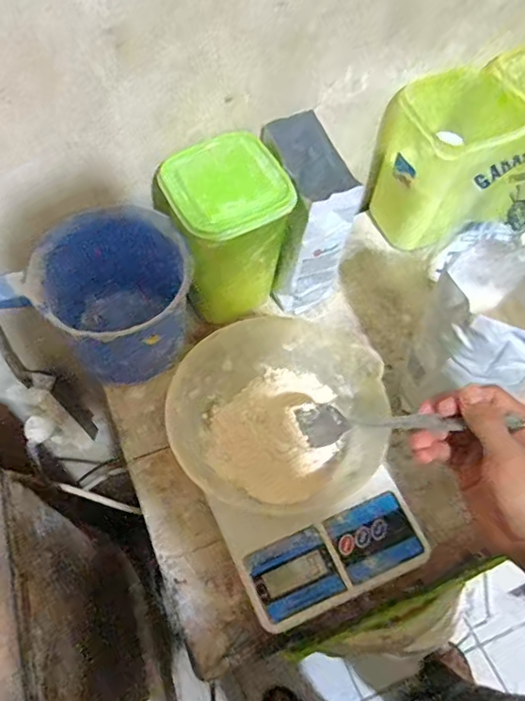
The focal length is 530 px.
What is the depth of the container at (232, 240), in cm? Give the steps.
Opposite edges: (200, 142), (264, 305)
Physical size ~ 16.7 cm
Size in the image = sqrt((264 - 200)**2 + (305 - 142)**2) = 175 px
Depth = focal length * physical size / size in the image = 530 * 16.7 / 175 = 50.6 cm
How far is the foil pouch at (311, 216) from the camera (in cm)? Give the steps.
Opposite edges: (306, 110), (320, 303)
Physical size ~ 19.4 cm
Size in the image = sqrt((320 - 306)**2 + (303 - 110)**2) = 194 px
Depth = focal length * physical size / size in the image = 530 * 19.4 / 194 = 53.0 cm
